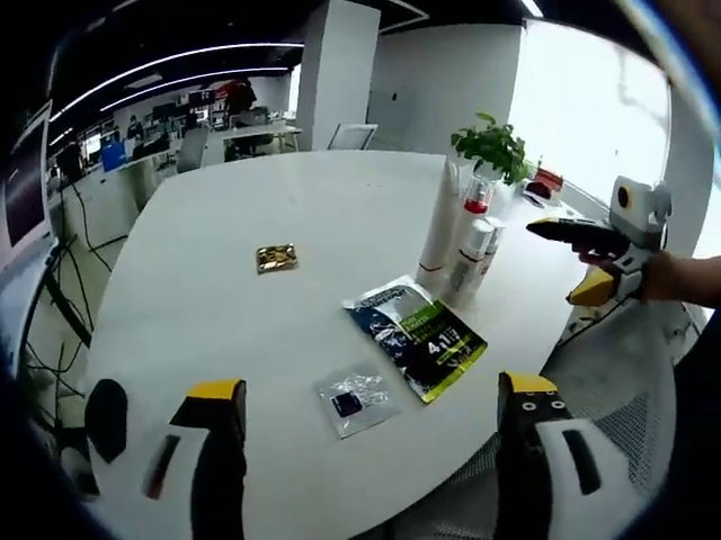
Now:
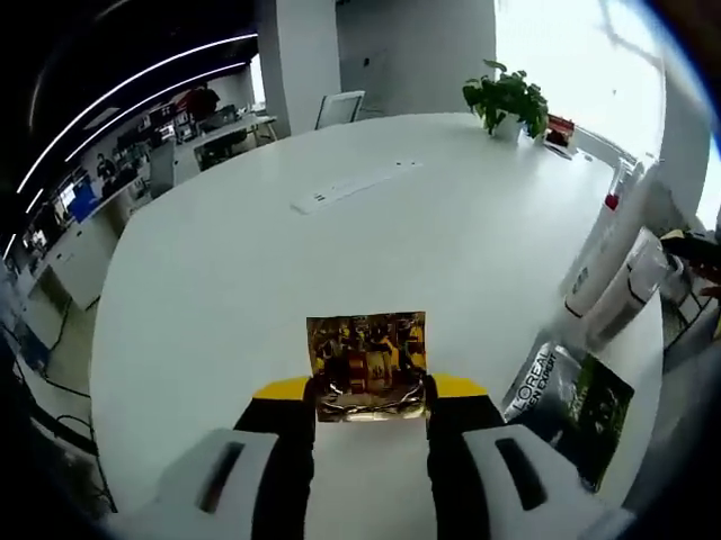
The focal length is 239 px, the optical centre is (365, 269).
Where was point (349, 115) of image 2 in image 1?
[360, 143]
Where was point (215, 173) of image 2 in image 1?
[237, 167]
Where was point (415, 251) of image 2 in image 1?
[344, 229]
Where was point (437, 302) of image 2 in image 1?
[342, 251]
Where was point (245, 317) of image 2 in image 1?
[240, 240]
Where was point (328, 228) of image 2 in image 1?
[302, 211]
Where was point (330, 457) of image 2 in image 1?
[255, 296]
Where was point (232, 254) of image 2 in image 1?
[242, 213]
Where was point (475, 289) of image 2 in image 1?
[369, 251]
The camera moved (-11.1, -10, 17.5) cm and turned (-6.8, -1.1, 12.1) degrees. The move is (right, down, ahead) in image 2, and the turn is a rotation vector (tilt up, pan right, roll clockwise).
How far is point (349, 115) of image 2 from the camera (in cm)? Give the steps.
Same point in image 1: (360, 143)
Lens distortion: too large to triangulate
Depth ≈ 113.3 cm
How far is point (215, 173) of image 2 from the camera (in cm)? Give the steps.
Same point in image 1: (237, 167)
Lens distortion: too large to triangulate
Depth ≈ 58.6 cm
